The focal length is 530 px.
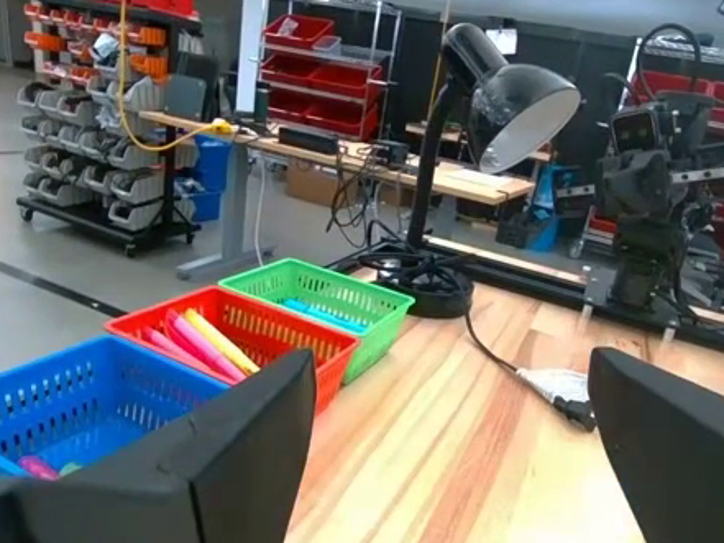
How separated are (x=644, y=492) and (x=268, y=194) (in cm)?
472.3

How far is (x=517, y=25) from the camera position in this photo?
4.659 meters

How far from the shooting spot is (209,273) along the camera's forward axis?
2960 mm

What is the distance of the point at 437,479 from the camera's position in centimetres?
35.9

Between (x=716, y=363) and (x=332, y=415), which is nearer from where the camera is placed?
(x=332, y=415)

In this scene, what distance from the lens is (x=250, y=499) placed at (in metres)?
0.074

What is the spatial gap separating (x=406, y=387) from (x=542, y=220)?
3.907 metres

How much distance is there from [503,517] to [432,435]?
0.089 metres

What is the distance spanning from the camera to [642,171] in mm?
507

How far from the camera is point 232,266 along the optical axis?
308.2cm

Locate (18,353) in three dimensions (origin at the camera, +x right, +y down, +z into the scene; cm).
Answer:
(-120.5, 29.1, 197.1)

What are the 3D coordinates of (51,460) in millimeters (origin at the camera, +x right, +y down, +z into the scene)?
(-185, 113, 330)

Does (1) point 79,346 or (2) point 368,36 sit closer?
(1) point 79,346

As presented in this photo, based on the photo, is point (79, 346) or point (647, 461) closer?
point (647, 461)

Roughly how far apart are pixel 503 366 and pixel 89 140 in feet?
9.646

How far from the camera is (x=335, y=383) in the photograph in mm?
408

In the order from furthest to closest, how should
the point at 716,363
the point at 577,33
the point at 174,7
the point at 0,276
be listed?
the point at 577,33
the point at 174,7
the point at 0,276
the point at 716,363

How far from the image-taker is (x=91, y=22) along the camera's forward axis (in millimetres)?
2745

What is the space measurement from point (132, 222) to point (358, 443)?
2.903 metres

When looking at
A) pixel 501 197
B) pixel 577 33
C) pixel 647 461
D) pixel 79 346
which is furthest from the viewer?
pixel 577 33

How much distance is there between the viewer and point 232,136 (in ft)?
7.976

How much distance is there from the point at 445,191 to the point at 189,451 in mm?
1987

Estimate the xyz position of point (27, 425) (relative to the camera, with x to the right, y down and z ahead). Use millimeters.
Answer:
(-196, 91, 327)
